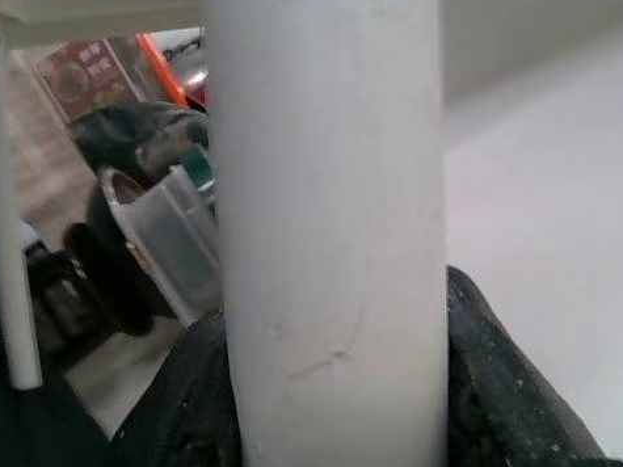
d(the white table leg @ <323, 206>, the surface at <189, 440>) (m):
0.031
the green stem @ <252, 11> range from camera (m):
not found
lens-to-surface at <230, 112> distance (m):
0.063
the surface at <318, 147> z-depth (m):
0.058
